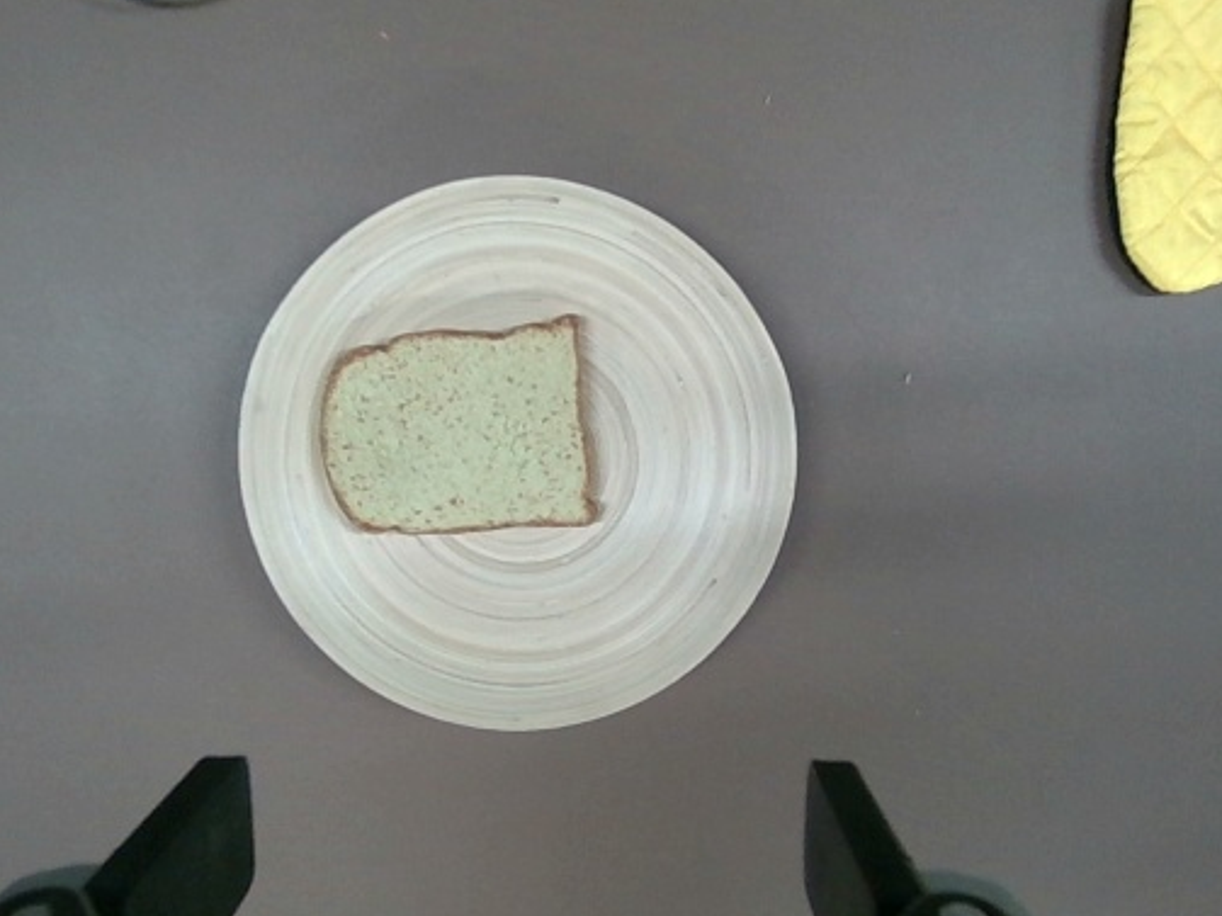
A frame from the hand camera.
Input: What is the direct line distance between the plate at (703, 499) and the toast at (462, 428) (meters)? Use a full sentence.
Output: The straight-line distance between the plate and the toast is 0.140 m.
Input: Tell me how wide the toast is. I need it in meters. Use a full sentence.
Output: In reality, the toast is 0.142 m wide.
